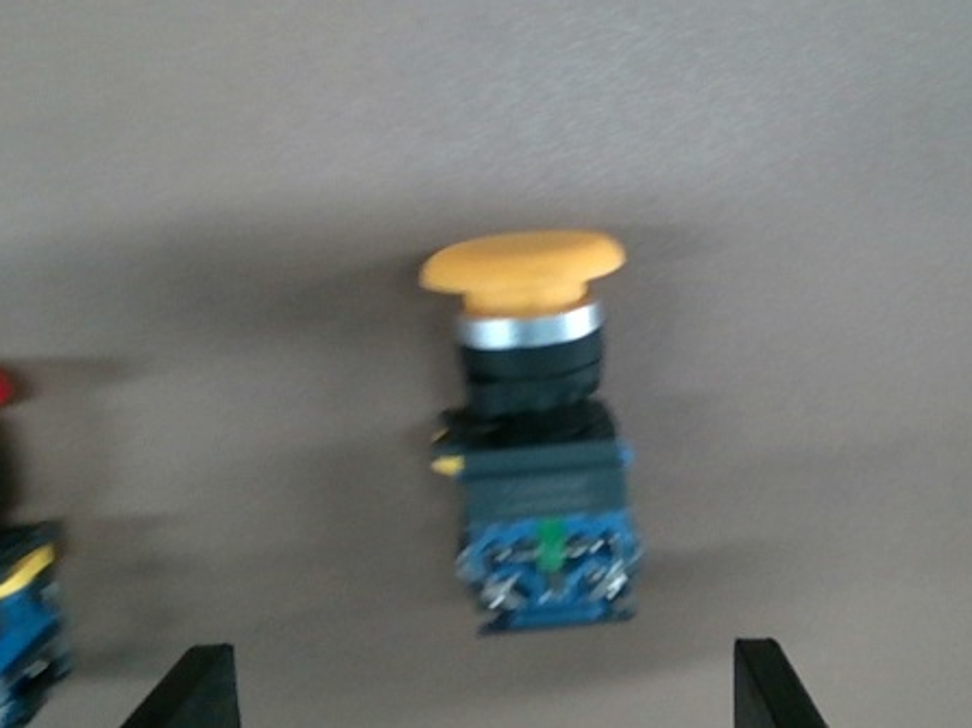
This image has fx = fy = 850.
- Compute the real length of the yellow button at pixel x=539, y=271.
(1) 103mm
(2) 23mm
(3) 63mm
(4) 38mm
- 4
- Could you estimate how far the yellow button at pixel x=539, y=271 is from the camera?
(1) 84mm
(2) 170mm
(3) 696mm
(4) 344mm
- 2
